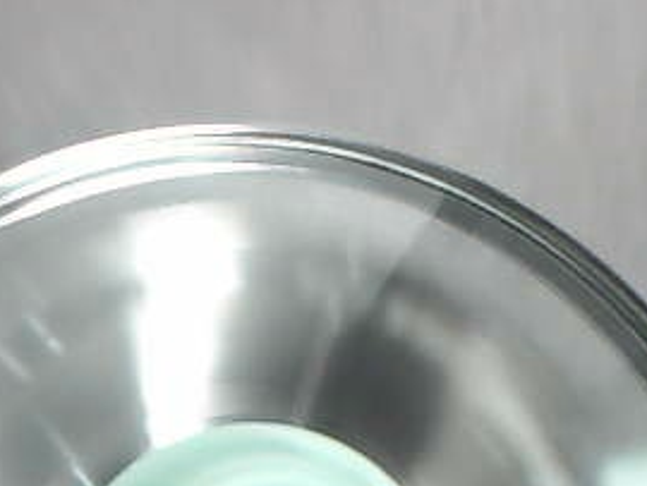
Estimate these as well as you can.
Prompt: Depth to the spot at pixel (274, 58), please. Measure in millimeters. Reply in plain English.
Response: In camera coordinates, the spot at pixel (274, 58) has a depth of 464 millimeters.

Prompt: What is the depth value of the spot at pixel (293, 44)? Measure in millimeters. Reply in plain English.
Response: The spot at pixel (293, 44) lies at roughly 470 millimeters from the camera.

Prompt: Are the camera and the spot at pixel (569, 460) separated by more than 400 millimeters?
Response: No.

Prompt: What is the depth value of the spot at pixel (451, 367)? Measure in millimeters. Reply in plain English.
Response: The spot at pixel (451, 367) lies at roughly 176 millimeters from the camera.

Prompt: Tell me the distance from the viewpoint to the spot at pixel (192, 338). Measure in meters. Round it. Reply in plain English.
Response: From the viewpoint of this photo, the spot at pixel (192, 338) is 0.18 meters away.

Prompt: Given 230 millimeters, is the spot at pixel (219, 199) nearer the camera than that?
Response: Yes.

